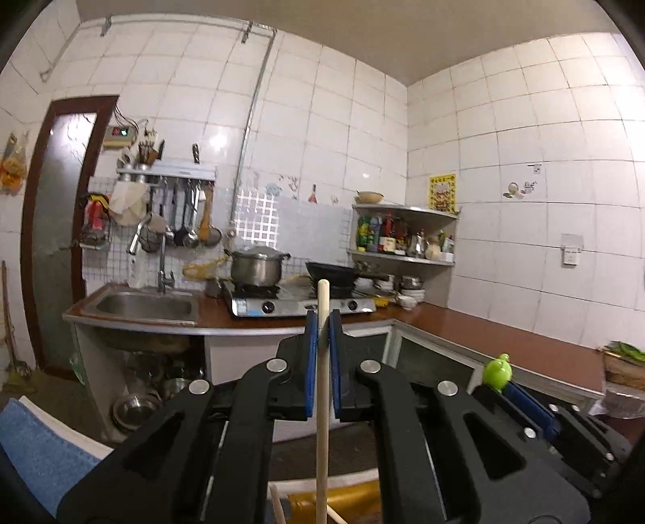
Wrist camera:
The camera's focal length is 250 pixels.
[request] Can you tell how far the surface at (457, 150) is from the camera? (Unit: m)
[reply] 1.51 meters
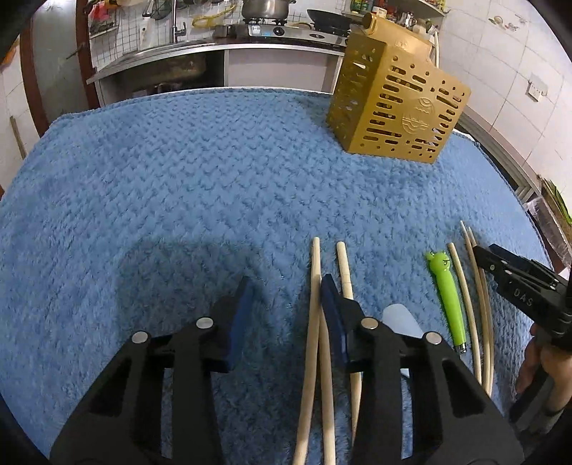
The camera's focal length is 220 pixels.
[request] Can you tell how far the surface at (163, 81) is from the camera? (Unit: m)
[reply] 0.72 meters
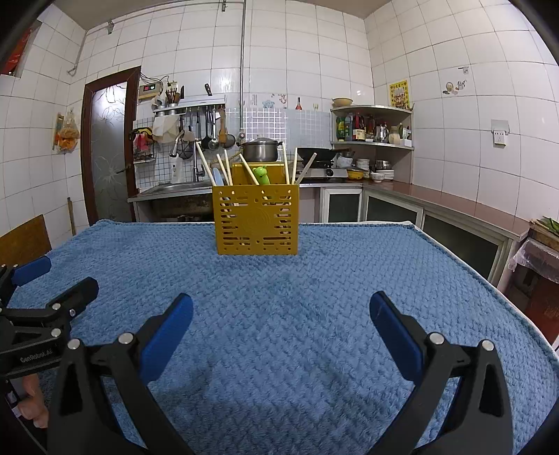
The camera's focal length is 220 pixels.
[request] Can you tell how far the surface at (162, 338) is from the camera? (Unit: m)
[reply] 0.07 meters
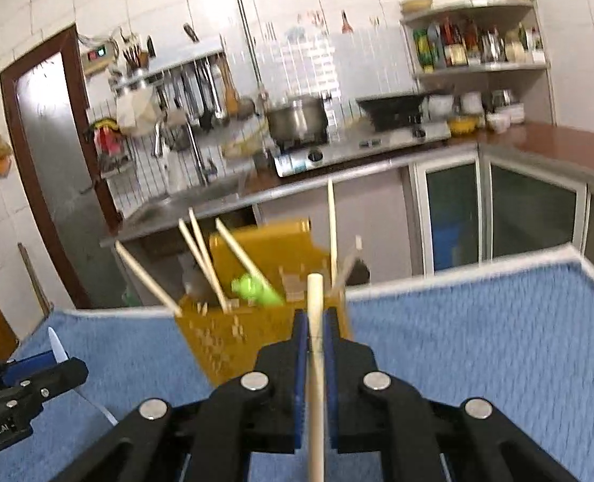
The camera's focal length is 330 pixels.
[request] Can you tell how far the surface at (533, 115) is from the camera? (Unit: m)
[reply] 1.29 meters
